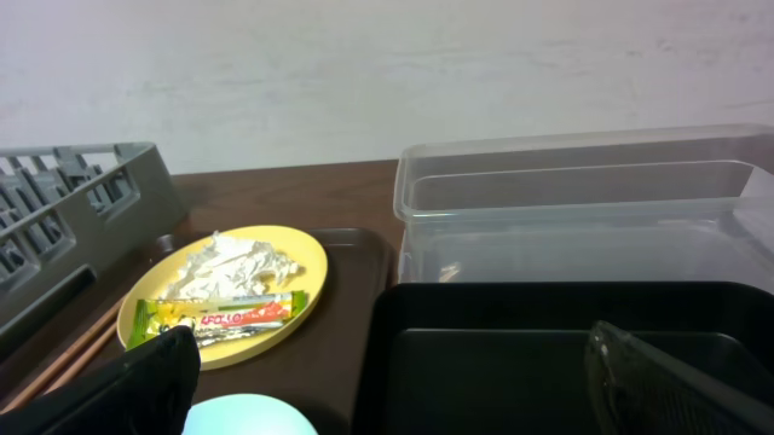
To center the gripper on the round yellow plate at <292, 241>, go left or right? Tell me briefly.
Answer: Left, that's it.
On the wrist camera, does the arm need to shift up or down to be pointed dead at the black tray at <474, 366>? Tell me briefly.
Answer: In the picture, down.
Quick one: depth of the round yellow plate in centimetres? Tell me briefly.
Answer: Roughly 41.2 centimetres from the viewpoint.
7 centimetres forward along the gripper axis — would that still leave it short of the black tray at <474, 366>?
Answer: yes
Camera view: the black tray at <474, 366> left or right of the gripper? Tell me briefly.
Answer: From what I can see, right.
